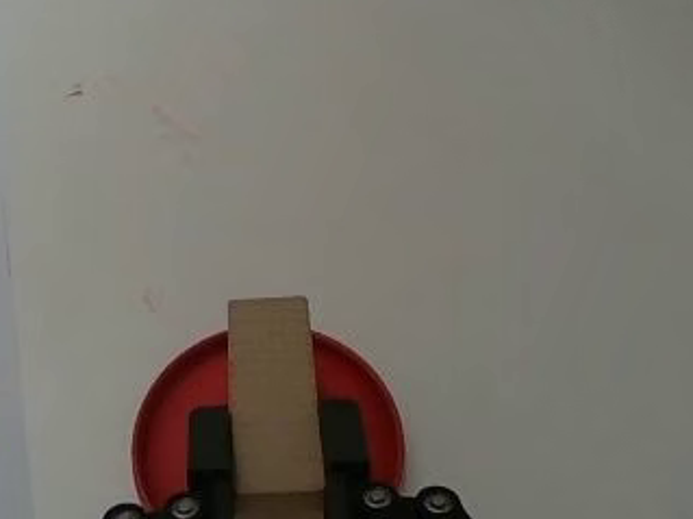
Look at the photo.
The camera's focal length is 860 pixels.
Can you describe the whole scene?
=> A black gripper holds a tan rectangular block over a round red dish. The dish sits on a plain, pale surface with a few faint reddish smudges and a small dark mark. The rest of the surface is empty.
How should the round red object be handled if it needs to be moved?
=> Clear away anything above it first, then grip it by its raised rim and keep it level.
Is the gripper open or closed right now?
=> It is closed around a tan block, with a finger on each side of it.
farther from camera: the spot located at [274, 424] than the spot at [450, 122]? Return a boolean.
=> false
